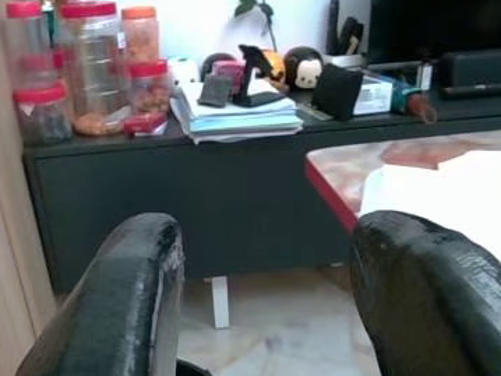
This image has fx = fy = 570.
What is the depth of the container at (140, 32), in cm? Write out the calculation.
Actual span ≈ 10.7 cm
Edges: (139, 7), (142, 60)
Span in the image = √((142 - 139)² + (60 - 7)²) = 53 px
Distance from the camera = focal length × actual span / span in the image = 570 × 10.7 / 53 = 115.1 cm
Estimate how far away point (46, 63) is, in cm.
110.9
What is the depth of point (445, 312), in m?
0.07
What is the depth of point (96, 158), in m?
1.10
